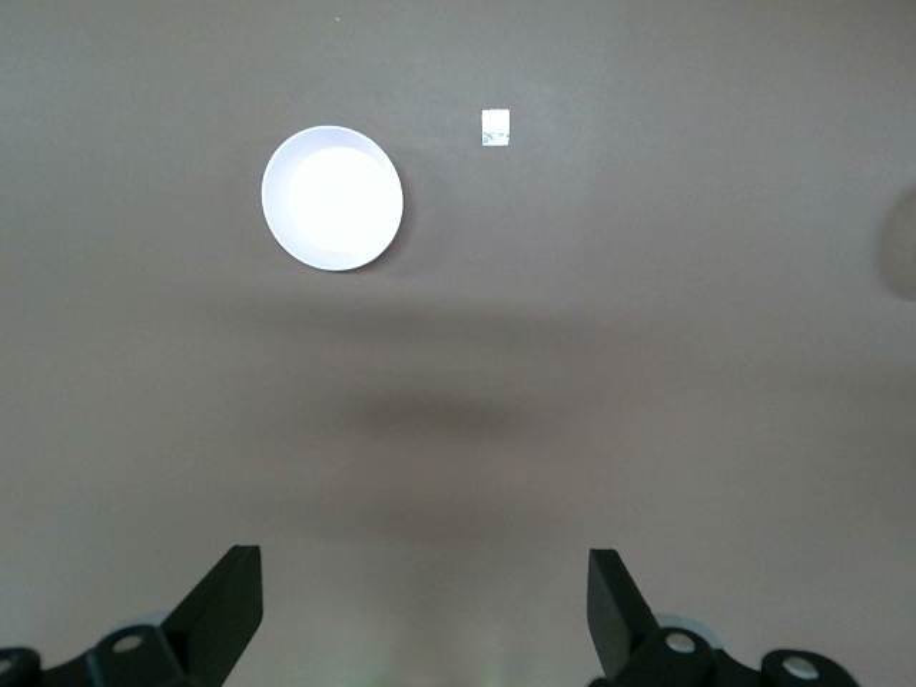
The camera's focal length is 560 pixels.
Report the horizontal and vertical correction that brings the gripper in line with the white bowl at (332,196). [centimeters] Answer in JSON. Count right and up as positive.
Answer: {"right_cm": -11.0, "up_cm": 17.2}
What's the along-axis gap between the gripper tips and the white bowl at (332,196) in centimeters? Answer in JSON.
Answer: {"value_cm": 36.3}
